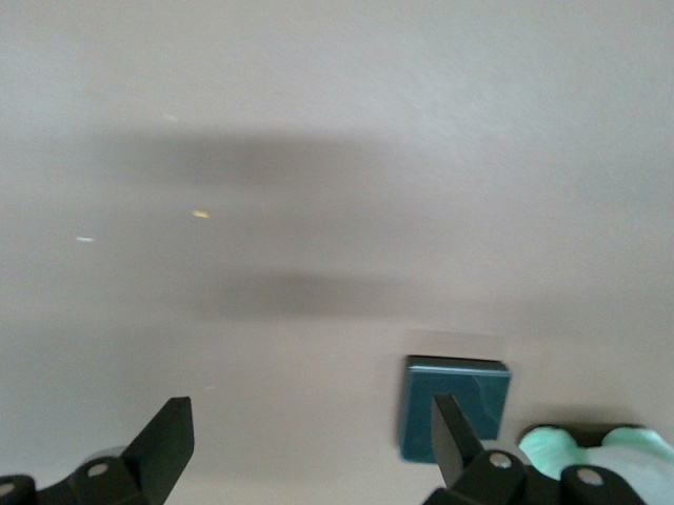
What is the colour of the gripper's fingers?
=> Black
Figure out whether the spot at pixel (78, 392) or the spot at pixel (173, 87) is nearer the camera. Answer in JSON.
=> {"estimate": "spot at pixel (173, 87)"}
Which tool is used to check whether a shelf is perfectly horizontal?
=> A spirit level
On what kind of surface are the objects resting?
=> The objects are resting on a smooth, pale, slightly reflective surface.
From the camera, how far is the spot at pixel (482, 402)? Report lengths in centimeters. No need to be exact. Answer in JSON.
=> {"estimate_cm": 29}
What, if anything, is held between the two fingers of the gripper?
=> Nothing
